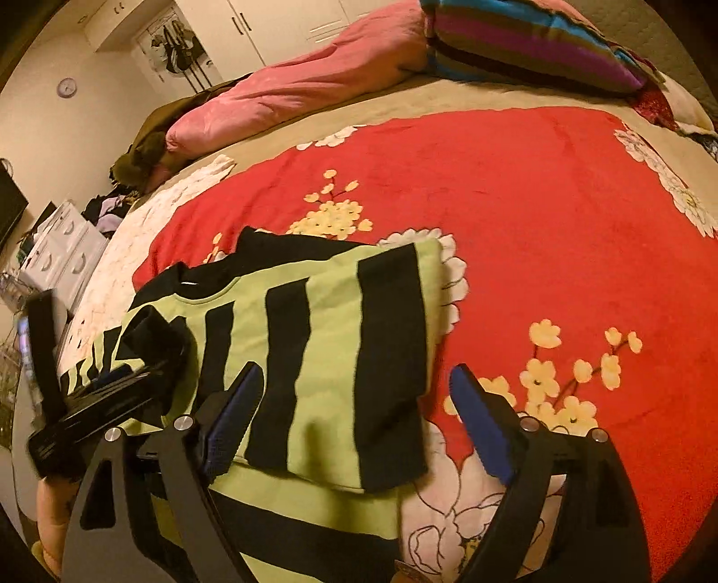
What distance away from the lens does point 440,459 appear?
5.12 inches

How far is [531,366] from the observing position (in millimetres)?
142

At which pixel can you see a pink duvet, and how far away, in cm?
(292, 85), 51.6 cm

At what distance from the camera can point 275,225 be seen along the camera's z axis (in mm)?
306

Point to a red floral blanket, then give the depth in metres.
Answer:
[538, 224], 0.193 metres

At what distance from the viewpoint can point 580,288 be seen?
0.15 metres

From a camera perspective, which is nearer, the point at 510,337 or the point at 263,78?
the point at 510,337

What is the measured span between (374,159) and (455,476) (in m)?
0.33

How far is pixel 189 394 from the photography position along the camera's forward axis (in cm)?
21.0

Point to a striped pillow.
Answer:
[530,40]

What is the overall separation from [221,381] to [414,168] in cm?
29.0

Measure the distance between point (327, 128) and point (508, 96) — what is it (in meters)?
0.37

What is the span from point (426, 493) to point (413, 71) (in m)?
0.81

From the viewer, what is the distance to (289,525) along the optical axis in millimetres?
125

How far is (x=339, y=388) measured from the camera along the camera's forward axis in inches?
6.22

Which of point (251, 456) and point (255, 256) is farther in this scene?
point (255, 256)

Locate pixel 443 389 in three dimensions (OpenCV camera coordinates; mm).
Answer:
(53, 57, 155)

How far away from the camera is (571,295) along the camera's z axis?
0.15 metres

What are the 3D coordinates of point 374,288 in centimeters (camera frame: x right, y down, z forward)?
(1.3, -0.5, 19.0)

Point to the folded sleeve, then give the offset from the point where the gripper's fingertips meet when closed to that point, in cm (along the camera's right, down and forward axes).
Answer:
[340, 350], offset (-1.1, -0.1, 4.6)

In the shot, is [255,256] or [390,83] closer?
[255,256]
